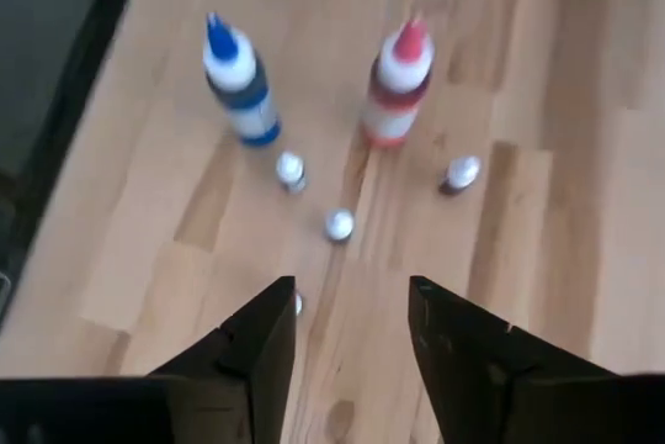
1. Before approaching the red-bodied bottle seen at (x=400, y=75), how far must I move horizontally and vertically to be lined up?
0.033 metres right; 0.055 metres up
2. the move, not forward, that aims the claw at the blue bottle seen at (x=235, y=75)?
0.056 metres left; 0.055 metres up
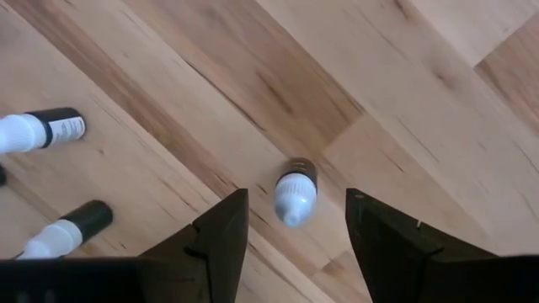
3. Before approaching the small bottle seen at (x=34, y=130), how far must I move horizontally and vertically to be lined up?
0.122 metres left; 0.021 metres up
